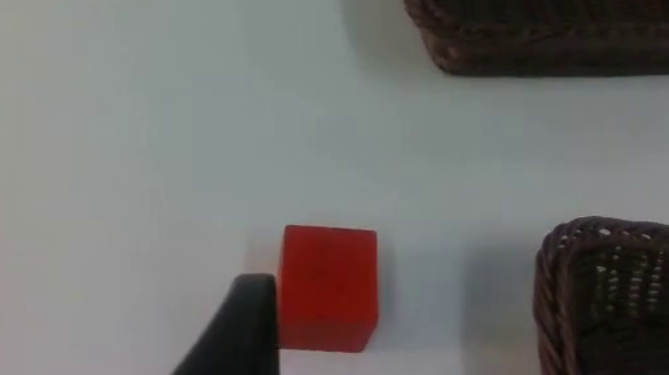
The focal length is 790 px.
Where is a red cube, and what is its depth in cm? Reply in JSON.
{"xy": [328, 279], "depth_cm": 39.0}
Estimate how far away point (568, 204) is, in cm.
48.7
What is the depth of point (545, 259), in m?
0.396
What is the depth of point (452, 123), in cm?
51.4
